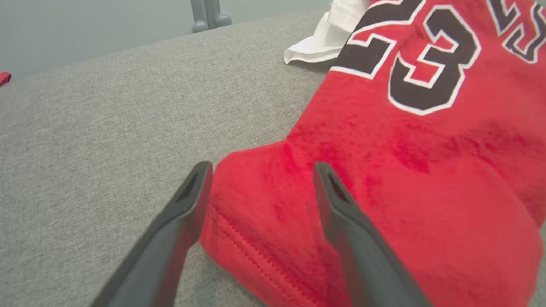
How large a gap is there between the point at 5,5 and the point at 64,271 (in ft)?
1.590

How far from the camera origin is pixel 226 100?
19.4cm

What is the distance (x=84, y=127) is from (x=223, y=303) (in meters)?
0.158

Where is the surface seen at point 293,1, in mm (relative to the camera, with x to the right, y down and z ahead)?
(52, -393, 652)

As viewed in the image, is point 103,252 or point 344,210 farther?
point 103,252

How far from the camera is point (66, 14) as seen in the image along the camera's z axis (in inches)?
15.67

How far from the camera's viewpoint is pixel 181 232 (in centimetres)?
7.5

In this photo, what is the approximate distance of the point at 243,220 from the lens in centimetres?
11.5

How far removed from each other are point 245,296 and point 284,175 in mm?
61

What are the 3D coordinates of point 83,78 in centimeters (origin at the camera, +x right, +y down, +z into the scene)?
(-17.3, -6.9, 21.5)

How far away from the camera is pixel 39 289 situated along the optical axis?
10.8 centimetres

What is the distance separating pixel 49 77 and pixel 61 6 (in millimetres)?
283

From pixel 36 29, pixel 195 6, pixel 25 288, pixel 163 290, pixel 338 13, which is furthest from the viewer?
pixel 195 6

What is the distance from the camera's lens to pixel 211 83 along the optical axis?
20.9cm

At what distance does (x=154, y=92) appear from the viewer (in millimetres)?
201

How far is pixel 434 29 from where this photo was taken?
16.7 cm

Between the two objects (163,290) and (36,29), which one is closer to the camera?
(163,290)

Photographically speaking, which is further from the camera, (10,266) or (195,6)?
(195,6)

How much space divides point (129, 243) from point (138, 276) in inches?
3.10

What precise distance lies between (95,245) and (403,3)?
0.764 feet

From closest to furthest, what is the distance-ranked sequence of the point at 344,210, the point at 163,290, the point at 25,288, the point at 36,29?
the point at 163,290 < the point at 344,210 < the point at 25,288 < the point at 36,29

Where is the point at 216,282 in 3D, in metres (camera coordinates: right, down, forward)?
(-0.027, 0.062, 0.118)

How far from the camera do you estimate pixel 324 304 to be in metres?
0.102
